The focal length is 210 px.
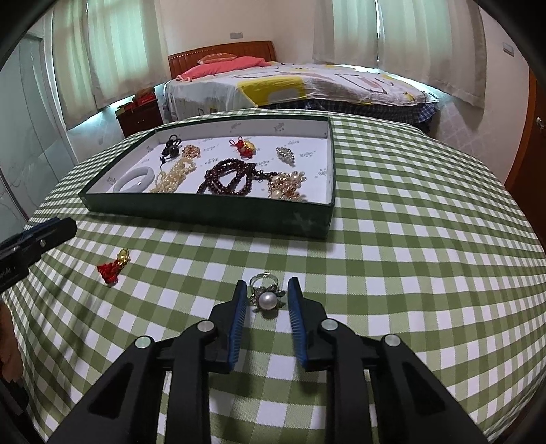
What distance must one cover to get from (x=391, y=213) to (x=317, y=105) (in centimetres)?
58.1

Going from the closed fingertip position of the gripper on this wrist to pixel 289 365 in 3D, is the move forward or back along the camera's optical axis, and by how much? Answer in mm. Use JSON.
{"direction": "back", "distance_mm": 28}

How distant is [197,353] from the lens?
6.1 cm

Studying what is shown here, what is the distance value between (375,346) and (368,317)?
0.05m

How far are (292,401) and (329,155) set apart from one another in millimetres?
235

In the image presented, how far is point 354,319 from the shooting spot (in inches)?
4.51

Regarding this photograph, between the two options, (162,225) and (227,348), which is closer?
(227,348)

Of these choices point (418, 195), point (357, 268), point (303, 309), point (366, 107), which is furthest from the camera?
point (366, 107)

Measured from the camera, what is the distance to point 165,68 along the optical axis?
1.55 meters

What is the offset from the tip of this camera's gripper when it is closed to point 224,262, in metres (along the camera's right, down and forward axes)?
(-0.032, -0.016, 0.025)

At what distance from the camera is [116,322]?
0.398ft

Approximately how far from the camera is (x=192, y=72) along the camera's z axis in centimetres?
154.1

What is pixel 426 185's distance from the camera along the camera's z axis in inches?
7.88

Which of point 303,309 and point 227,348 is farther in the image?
point 303,309

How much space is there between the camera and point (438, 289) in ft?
0.38

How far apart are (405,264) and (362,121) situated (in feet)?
1.07

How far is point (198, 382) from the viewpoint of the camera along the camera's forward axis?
1.92 inches

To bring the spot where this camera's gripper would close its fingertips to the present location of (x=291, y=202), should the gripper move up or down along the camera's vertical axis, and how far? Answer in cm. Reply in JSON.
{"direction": "up", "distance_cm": 5.8}

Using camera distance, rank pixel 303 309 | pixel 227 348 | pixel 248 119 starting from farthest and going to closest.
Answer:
pixel 248 119
pixel 303 309
pixel 227 348

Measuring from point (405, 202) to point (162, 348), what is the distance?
0.23m

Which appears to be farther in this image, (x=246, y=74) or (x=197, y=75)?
(x=197, y=75)

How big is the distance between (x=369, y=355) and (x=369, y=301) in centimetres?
6.6

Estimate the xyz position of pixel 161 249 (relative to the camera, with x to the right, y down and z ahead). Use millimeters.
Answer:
(-93, 13, 169)

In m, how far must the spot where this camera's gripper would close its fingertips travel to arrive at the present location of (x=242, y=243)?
0.05

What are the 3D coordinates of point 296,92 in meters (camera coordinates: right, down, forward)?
(0.095, -0.440, 0.533)

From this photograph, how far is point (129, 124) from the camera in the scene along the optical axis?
1.57 m

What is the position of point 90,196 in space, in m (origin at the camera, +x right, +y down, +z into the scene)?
(-0.228, -0.050, 0.196)
